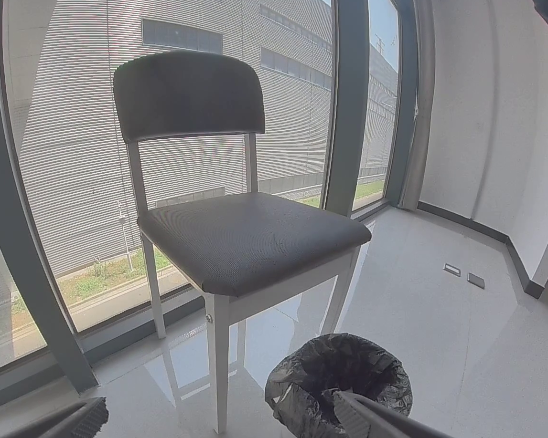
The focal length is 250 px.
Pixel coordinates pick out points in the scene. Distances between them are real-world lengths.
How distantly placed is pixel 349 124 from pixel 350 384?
4.237 ft

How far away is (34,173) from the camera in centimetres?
40.3

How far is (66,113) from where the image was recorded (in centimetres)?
44.1

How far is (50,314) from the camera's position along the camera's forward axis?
35.0 centimetres

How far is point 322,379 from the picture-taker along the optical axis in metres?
0.422

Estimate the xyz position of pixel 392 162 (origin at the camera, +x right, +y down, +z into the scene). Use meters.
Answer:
(1.268, -0.622, 2.643)

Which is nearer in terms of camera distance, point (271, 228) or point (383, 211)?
point (271, 228)

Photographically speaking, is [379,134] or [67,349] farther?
[379,134]

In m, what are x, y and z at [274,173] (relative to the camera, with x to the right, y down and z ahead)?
(0.003, -0.203, 1.146)

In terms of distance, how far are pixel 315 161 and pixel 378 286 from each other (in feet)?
2.377

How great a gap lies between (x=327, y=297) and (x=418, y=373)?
465 mm

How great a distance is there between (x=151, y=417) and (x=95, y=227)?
0.524 metres

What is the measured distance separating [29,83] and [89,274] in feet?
1.719

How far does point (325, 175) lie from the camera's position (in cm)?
150.8

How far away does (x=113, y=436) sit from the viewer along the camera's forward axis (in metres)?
0.336

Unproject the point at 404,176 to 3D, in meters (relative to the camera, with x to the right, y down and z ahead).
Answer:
(1.380, -0.481, 2.607)

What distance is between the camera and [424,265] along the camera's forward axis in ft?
4.706

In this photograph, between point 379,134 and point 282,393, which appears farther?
point 379,134

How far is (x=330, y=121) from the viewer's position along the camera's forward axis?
141.7 centimetres

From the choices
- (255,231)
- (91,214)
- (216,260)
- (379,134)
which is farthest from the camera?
(379,134)

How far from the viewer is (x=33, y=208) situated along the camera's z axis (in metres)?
0.409

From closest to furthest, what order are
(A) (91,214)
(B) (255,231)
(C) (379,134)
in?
(B) (255,231)
(A) (91,214)
(C) (379,134)

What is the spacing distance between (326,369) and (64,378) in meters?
0.709
